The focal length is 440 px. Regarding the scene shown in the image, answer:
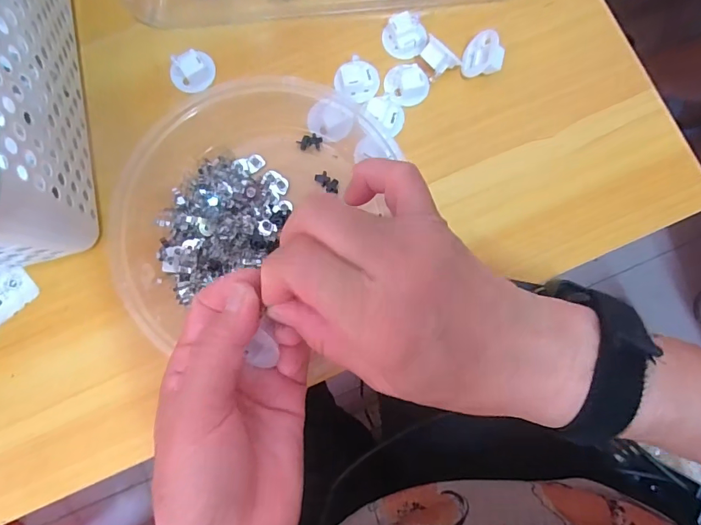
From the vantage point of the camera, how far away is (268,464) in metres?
0.20

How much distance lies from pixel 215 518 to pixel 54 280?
0.22 m

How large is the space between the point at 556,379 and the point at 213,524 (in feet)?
0.49

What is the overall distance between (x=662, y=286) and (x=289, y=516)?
2.837ft

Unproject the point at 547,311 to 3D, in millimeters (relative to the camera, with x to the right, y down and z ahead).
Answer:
(84, 21, 187)

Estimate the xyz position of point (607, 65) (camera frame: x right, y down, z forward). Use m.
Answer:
(0.192, -0.148, 0.328)

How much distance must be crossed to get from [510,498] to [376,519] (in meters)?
0.10

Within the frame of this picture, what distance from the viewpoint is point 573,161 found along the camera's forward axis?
1.052 feet

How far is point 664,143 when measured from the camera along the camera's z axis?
1.041 ft

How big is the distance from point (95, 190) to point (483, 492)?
35.1 centimetres

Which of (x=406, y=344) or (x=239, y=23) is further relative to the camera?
(x=239, y=23)

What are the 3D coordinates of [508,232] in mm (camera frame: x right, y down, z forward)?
(112, -22, 312)

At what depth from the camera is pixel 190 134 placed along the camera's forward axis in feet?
1.01

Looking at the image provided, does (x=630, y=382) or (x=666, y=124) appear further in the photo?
(x=666, y=124)

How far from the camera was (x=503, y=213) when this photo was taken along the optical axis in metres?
0.31

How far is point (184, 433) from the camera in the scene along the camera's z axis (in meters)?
0.17

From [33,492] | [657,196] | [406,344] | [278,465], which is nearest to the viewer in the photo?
[406,344]

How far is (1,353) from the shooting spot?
0.30 metres

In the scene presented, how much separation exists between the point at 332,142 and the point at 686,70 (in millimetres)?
574

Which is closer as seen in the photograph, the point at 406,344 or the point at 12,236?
the point at 406,344

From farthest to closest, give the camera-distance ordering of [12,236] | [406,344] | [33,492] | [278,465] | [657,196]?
1. [657,196]
2. [33,492]
3. [12,236]
4. [278,465]
5. [406,344]

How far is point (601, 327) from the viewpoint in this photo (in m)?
0.18

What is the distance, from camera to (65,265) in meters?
0.31
